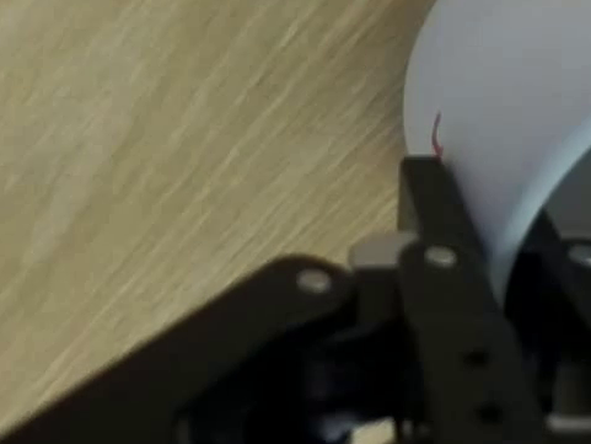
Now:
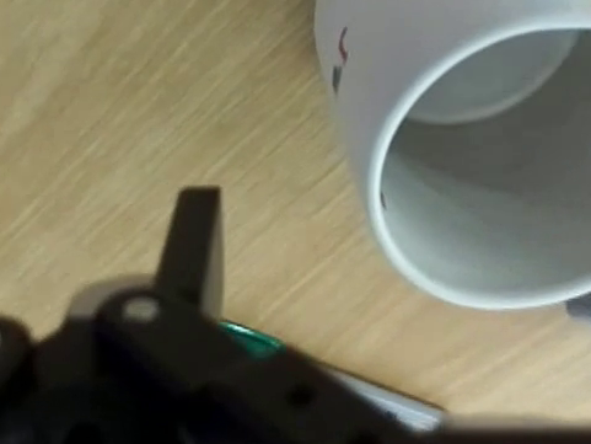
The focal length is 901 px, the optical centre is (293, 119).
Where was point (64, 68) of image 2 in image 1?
[89, 184]
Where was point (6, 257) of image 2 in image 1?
hidden
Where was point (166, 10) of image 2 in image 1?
[209, 108]
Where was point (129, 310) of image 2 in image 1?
on the gripper
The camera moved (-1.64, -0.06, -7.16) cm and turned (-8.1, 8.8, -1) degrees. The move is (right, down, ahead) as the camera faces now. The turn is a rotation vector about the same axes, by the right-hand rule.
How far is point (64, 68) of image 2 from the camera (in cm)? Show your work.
Match in image 1: (89, 184)
Lens distortion: small
Corrected for the turn = (89, 184) rotated by (8.1, -8.8, 1) degrees = (-63, 51)
Disparity in x = -63 − 64 = -127 px
Pixels from centre = -63 − 293 = -356 px
Depth = (focal length × move right − pixels from centre × move ahead) / disparity = (901 × (-1.64) − (-356) × (-7.16)) / (-127) = (-1477.64 − 2548.96) / (-127) = -4026.6 / (-127) = 31.7 cm
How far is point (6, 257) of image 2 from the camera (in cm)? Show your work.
Match in image 1: hidden, so can't triangulate
Depth by eye ≈ 35.5 cm
